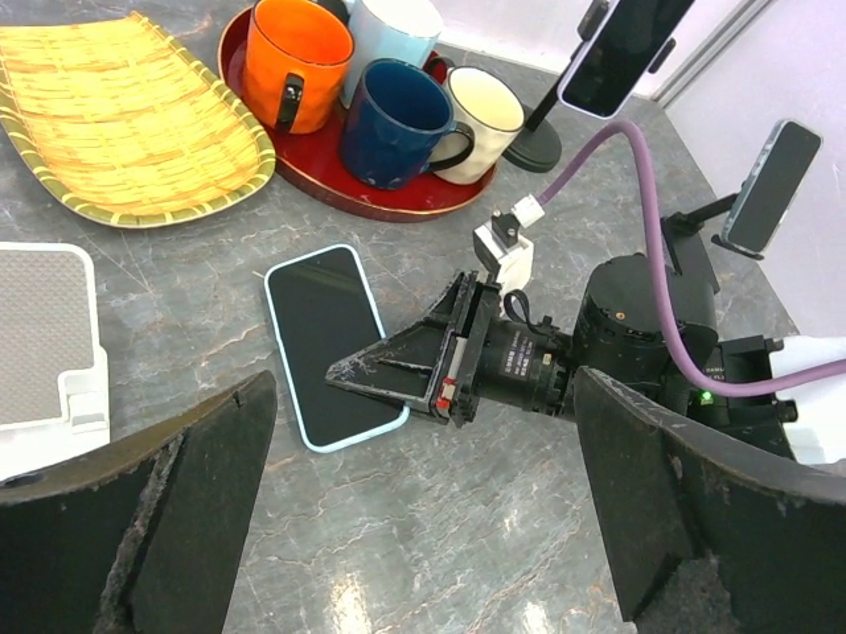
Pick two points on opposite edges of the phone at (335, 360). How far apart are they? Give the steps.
Physical span ≈ 15.4 cm
Endpoints: (303, 257), (360, 440)
Span in pixels = √((360 - 303)² + (440 - 257)²) = 192 px
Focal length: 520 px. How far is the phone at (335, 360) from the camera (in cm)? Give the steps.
Depth = focal length × physical span / span in pixels = 520 × 15.4 / 192 = 41.7 cm
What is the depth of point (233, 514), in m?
0.118
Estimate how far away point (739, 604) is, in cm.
7.0
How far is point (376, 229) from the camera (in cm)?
48.4
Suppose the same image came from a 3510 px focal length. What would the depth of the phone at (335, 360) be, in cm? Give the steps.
Depth = focal length × physical span / span in pixels = 3510 × 15.4 / 192 = 281.5 cm
